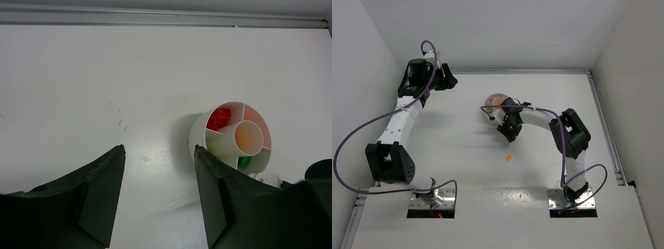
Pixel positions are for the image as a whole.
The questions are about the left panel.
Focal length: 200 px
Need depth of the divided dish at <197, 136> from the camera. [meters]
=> 0.379 m
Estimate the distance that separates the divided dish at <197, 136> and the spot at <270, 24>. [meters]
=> 0.469 m
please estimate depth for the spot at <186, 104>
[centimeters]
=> 45.9 cm
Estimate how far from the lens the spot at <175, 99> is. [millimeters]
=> 454 mm
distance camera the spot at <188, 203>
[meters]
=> 0.415 m
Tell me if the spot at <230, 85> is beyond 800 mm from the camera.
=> nope
